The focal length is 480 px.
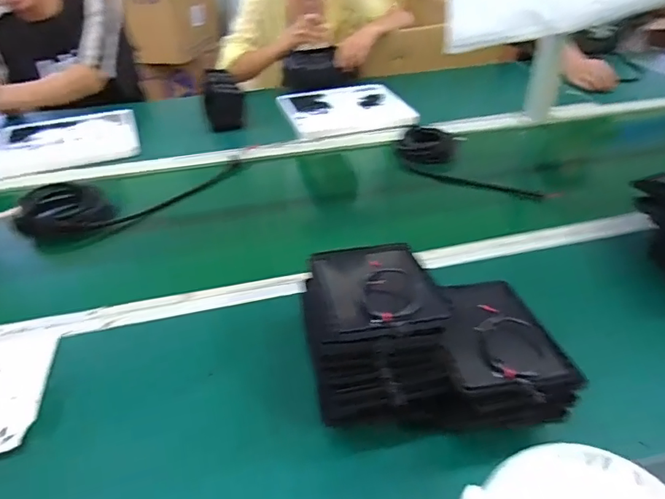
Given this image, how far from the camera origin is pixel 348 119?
120.0 cm

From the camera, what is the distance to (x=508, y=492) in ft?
1.141

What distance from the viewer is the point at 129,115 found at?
4.114ft

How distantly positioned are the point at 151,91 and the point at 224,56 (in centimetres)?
118.0

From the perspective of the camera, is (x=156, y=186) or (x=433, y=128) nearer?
(x=156, y=186)

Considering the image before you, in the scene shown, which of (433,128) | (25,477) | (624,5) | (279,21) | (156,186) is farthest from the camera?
(279,21)

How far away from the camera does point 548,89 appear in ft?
3.847

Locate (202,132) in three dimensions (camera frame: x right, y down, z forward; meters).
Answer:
(-0.362, -0.326, 1.343)

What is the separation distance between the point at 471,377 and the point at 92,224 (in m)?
0.756

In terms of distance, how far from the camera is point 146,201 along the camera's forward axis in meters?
0.953

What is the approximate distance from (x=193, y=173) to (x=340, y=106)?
1.499 feet

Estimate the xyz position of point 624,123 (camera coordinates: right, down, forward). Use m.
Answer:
(1.082, -0.467, 1.770)

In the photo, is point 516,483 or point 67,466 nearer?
point 516,483

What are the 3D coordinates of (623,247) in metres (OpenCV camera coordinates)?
(0.409, -0.003, 0.671)

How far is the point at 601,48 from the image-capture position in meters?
1.762

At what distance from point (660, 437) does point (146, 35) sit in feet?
8.221

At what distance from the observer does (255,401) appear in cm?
56.1

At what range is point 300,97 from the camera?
4.224 feet

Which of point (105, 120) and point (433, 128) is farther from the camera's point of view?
point (105, 120)

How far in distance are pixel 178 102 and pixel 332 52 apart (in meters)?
0.474

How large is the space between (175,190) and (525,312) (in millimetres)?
726

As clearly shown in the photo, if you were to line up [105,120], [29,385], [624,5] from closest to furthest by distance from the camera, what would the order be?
[29,385] → [624,5] → [105,120]

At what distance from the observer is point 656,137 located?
66.68 inches
